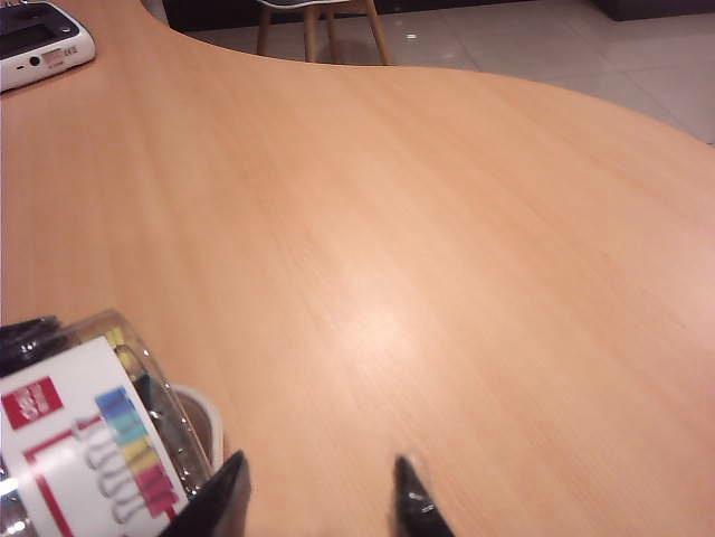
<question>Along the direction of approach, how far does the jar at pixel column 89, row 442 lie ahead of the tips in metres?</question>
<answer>About 0.042 m</answer>
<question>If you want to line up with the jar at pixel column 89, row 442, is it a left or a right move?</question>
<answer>Left</answer>
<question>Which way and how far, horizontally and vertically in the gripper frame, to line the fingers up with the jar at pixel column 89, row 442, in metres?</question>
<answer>Left: 0.076 m and down: 0.047 m</answer>
